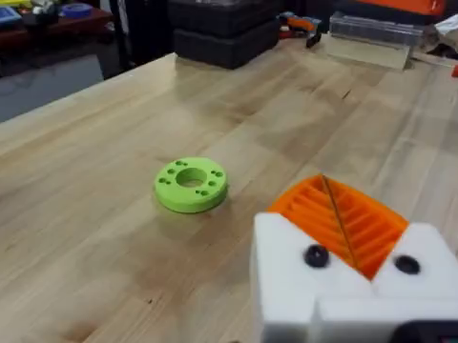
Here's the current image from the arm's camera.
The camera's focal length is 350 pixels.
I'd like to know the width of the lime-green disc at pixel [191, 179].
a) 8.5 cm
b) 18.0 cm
a
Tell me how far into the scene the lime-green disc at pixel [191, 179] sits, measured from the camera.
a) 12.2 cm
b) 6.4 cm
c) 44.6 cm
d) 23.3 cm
c
